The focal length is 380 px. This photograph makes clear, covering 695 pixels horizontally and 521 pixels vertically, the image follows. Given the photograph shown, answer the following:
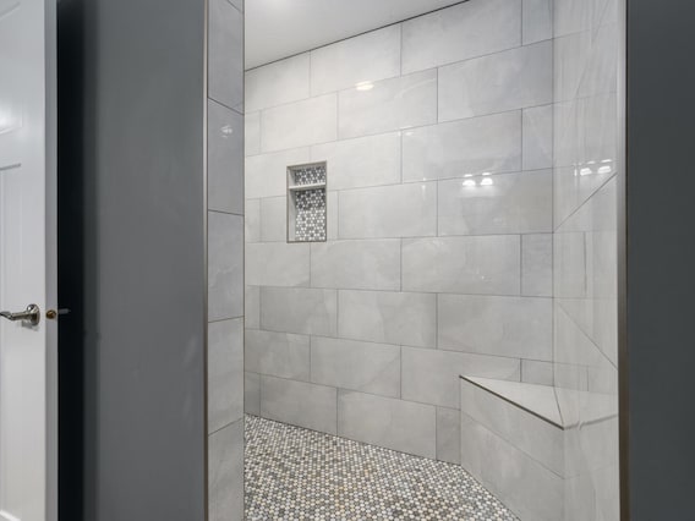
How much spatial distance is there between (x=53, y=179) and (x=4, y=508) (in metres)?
1.23

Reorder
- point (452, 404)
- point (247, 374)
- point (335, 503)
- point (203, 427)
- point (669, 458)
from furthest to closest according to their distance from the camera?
point (247, 374) → point (452, 404) → point (335, 503) → point (203, 427) → point (669, 458)

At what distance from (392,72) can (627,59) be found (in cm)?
196

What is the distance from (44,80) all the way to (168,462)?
134 cm

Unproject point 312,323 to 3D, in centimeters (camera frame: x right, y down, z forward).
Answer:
(-26, 46, 274)

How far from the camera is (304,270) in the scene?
2.77 metres

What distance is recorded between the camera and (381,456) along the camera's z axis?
2345 mm

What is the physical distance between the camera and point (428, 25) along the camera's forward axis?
232 centimetres

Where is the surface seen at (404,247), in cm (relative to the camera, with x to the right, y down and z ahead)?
(36, -8, 240)

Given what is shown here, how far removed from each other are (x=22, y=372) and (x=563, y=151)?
2.29 metres

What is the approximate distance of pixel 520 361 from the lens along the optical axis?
211cm

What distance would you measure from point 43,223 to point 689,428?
1769 millimetres

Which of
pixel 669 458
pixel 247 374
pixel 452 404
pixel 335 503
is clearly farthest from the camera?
pixel 247 374

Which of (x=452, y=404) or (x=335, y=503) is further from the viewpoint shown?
(x=452, y=404)

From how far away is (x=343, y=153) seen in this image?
2.61m

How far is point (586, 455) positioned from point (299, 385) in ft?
6.62

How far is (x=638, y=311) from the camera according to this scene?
0.68 m

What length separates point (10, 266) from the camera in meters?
1.36

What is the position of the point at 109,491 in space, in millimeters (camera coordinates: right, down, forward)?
(-864, 837, 1362)

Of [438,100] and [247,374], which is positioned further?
[247,374]

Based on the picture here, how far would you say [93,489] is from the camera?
141cm

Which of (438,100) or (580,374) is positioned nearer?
(580,374)

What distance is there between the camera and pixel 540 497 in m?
1.68
